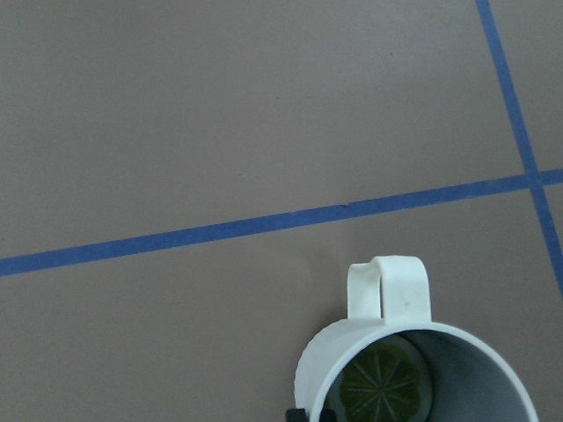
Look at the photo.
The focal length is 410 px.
Distance of the spot at pixel [19, 221] from the lens? Answer: around 0.239m
between the spot at pixel [220, 54] and the spot at pixel [197, 387] which is further from camera Answer: the spot at pixel [220, 54]
Of the two, the spot at pixel [544, 141] and the spot at pixel [489, 372], which is closest to the camera? Answer: the spot at pixel [489, 372]
Camera-to-spot at pixel [480, 126] range? Answer: around 0.280m
Could you work out the distance between the spot at pixel [220, 54] and the spot at pixel [197, 387]? Answer: around 0.209m
what depth is the spot at pixel [209, 371] at Answer: around 0.233m
